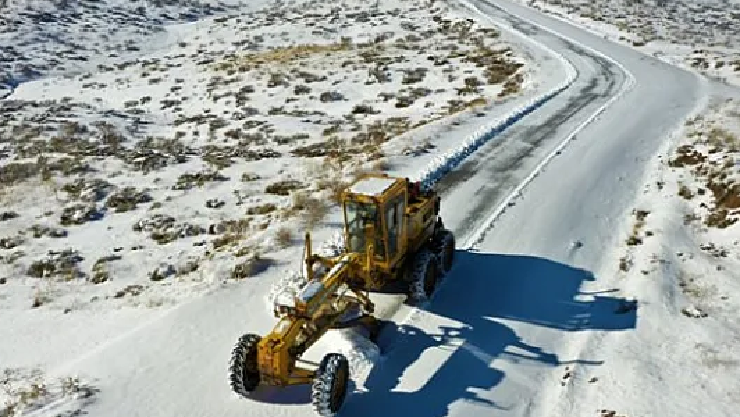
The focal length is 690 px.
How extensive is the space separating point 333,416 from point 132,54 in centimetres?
4456

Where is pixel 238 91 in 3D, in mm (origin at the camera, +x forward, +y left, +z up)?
(38827, 7269, 6522)

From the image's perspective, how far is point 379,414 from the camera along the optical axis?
1209 cm

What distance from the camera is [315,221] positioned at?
755 inches

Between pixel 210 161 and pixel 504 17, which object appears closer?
pixel 210 161

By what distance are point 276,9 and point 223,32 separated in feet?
29.7

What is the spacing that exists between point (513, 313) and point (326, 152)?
44.9ft

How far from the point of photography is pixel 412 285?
14739mm

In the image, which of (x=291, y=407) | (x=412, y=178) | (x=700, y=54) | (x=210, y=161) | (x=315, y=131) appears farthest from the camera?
(x=700, y=54)

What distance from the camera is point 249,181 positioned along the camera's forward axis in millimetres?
23586

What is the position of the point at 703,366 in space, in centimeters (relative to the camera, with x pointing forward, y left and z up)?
(1261, -618, -293)

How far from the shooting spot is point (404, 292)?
15452mm

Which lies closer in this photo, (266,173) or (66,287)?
(66,287)

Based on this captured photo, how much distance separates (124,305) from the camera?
1618cm

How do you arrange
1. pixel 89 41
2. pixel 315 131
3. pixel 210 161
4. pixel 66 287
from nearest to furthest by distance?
pixel 66 287 < pixel 210 161 < pixel 315 131 < pixel 89 41

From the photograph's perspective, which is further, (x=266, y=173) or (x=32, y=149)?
(x=32, y=149)

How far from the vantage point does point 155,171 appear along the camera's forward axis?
2565cm

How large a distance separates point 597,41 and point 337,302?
1550 inches

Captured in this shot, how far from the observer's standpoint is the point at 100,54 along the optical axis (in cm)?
5037

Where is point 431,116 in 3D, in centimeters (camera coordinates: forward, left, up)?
(3233, -290, 433)

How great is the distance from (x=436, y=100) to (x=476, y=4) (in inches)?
1003

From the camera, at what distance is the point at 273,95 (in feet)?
125

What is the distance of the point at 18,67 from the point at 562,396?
4403 centimetres
